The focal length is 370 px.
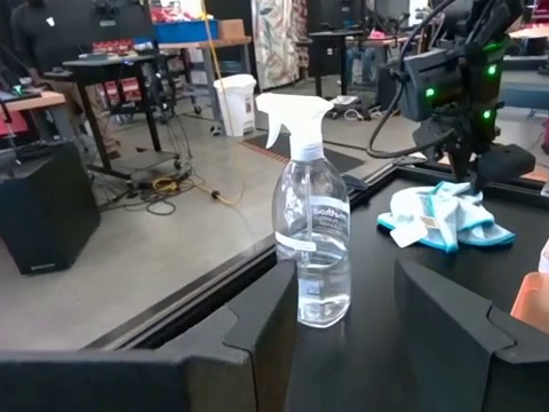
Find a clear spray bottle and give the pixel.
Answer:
(312, 247)

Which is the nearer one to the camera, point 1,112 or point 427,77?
point 427,77

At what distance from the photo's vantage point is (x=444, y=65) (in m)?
0.417

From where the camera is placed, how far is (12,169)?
6.557 ft

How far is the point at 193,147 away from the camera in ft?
13.195

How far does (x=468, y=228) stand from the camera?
54.2 centimetres

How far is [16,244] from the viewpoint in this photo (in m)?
2.066

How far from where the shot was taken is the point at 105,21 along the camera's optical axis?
272.5cm

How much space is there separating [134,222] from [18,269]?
0.691 meters

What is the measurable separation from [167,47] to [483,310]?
12.879 feet

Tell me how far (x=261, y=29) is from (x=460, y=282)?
506.1 cm

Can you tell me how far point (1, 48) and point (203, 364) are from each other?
337.9cm

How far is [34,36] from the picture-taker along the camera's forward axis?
2.711 meters

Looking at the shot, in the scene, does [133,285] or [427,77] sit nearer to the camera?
[427,77]

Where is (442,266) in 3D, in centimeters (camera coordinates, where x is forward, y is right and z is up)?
(48.4, 22.9, -8.2)

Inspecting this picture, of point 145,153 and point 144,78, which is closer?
point 144,78

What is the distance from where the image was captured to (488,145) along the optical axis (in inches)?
18.45

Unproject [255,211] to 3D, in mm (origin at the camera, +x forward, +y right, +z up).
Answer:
(2568, -121, -36)
